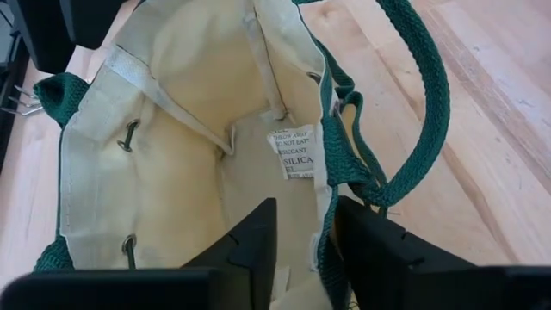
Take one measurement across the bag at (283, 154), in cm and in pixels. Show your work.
Real size ≈ 16.9 cm
Endpoints: (60, 154), (437, 154)
Size in the image = 437 − 60 = 377 px
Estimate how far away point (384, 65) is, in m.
0.27
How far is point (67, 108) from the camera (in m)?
0.14
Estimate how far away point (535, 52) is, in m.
0.24
